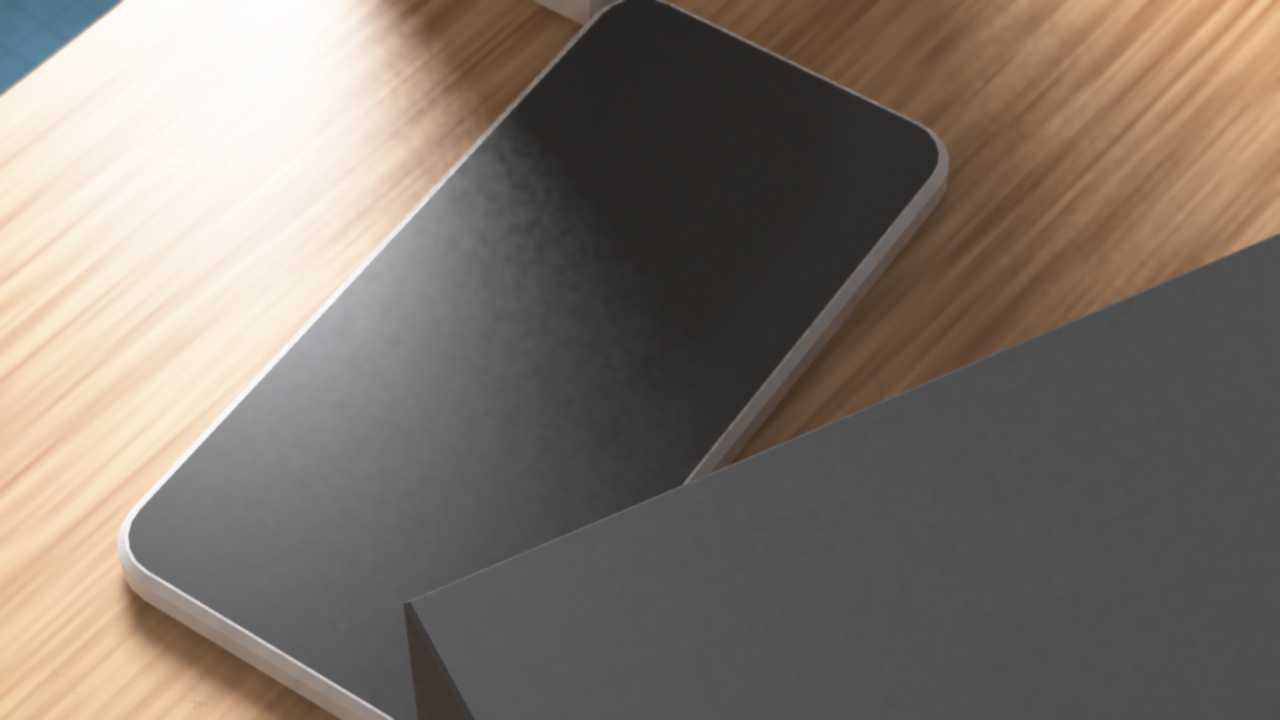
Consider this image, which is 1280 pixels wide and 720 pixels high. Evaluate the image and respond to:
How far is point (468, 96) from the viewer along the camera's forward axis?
1.864 ft

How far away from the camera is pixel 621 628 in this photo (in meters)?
0.410

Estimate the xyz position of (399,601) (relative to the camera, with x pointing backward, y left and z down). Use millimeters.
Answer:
(-490, 39, 40)

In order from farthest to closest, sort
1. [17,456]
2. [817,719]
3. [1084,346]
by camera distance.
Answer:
[17,456], [1084,346], [817,719]

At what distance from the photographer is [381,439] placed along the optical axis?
0.510 metres

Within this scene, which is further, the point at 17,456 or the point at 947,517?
the point at 17,456

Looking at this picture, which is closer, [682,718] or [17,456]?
[682,718]

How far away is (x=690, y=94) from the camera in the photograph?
0.557 meters

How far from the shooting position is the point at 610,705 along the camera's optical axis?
40.3cm

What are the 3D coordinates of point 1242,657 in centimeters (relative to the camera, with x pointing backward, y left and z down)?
(-40.7, -8.2, 4.0)

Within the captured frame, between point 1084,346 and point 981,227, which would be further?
point 981,227

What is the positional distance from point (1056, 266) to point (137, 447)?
167mm

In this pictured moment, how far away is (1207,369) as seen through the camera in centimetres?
43.6

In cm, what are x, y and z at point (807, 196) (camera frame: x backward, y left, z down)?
(-54.2, -3.0, -3.0)

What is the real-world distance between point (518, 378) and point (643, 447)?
0.086 ft

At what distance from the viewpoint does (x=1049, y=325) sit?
0.534 meters

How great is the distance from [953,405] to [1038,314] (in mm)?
107

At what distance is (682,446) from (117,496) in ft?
0.319

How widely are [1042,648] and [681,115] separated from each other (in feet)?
0.575

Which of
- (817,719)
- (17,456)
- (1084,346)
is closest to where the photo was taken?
(817,719)

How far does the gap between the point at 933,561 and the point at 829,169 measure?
144mm

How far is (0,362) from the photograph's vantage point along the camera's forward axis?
0.530m

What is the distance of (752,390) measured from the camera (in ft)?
1.691
